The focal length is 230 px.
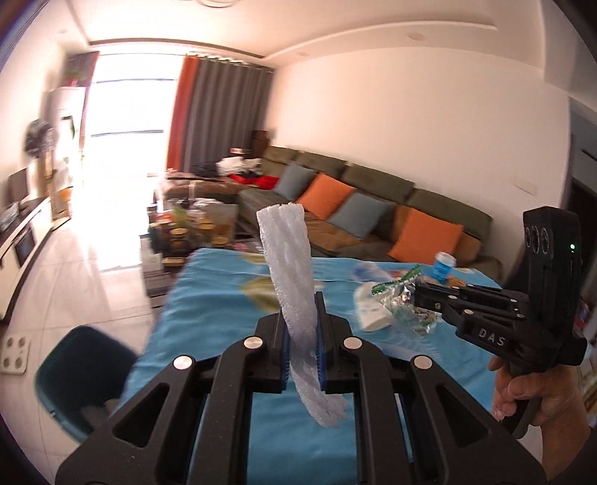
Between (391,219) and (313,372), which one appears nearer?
(313,372)

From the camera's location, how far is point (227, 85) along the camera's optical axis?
9.942ft

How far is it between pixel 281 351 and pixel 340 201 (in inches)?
78.51

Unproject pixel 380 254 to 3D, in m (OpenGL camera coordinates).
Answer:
(0.547, -0.087, -1.503)

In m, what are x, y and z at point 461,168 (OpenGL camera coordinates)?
(1.348, 0.615, -1.503)

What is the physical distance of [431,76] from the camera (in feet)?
4.950

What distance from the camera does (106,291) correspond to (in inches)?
45.54

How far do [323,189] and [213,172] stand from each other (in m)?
1.629

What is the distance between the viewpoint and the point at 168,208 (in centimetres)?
144.3

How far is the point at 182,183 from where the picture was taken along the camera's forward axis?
7.342ft

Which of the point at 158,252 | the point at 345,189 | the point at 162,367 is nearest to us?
the point at 162,367

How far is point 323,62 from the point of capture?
2511 millimetres

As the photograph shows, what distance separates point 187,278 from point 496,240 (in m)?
2.013

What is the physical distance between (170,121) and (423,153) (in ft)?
11.389

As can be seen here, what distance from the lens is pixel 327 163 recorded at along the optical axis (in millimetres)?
2385

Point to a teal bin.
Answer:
[78,377]

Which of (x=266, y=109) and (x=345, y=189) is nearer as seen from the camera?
(x=345, y=189)

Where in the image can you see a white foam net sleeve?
(289, 257)

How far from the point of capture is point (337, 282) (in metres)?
0.489
